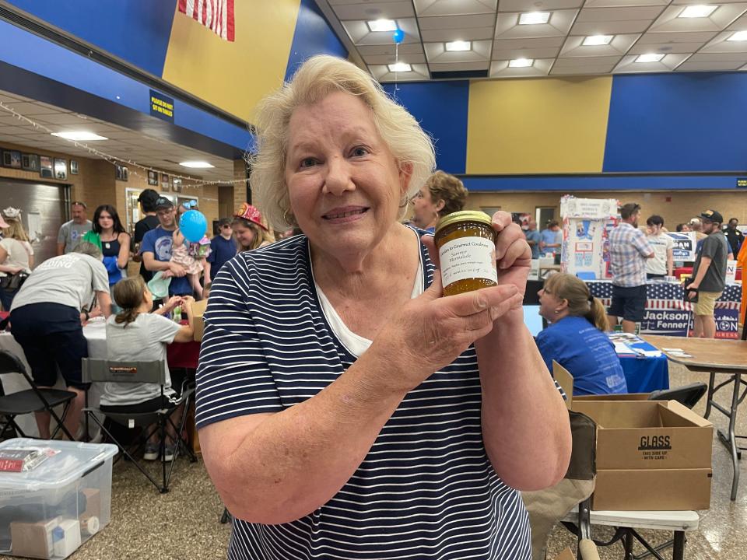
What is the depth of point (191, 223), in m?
4.766
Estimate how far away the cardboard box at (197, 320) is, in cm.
312.1
